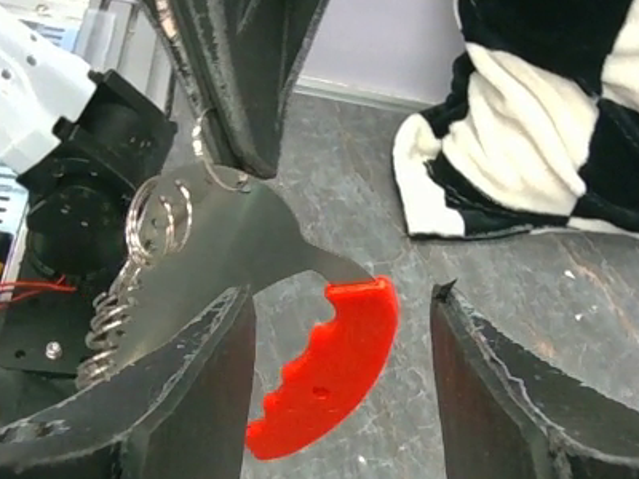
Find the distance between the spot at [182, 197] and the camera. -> 19.0 cm.
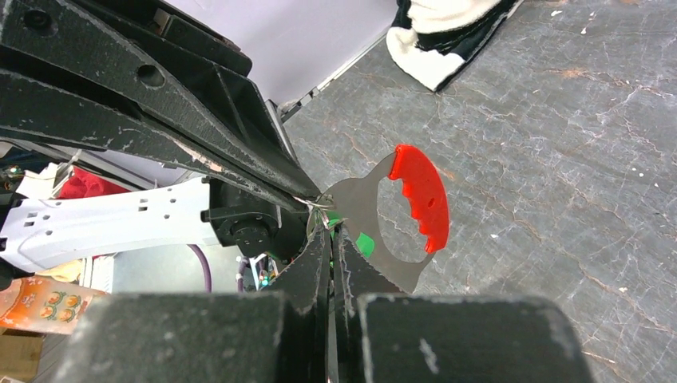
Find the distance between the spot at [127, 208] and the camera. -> 34.8 cm.
